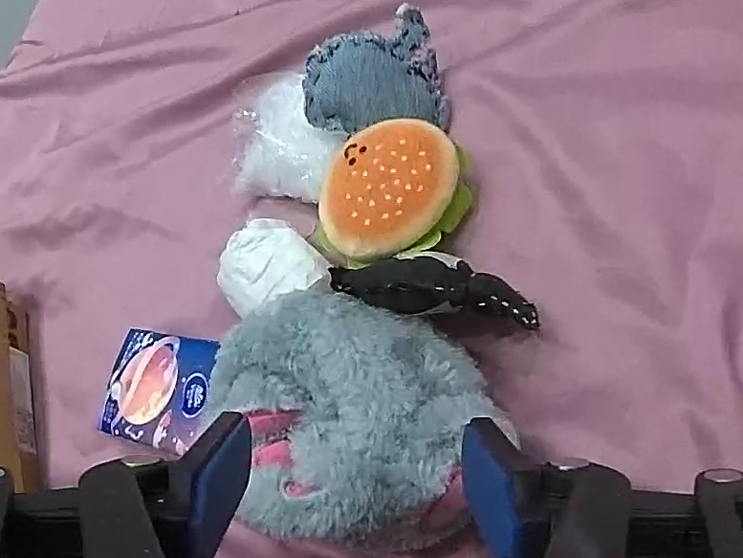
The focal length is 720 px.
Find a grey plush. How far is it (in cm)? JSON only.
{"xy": [384, 397], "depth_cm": 19.5}
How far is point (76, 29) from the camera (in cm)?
55.3
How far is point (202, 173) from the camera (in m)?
0.369
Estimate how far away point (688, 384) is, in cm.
20.4
